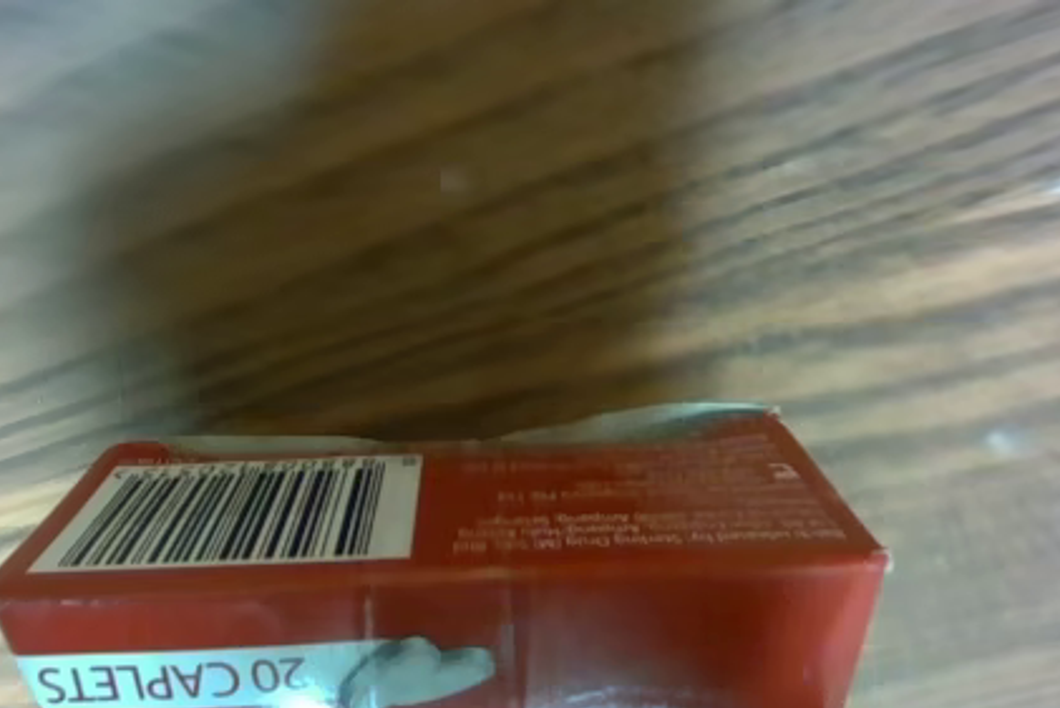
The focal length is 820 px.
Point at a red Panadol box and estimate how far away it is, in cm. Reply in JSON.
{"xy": [431, 671], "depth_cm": 6.4}
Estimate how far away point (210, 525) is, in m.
0.069
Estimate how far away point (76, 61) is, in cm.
8.7
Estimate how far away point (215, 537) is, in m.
0.068
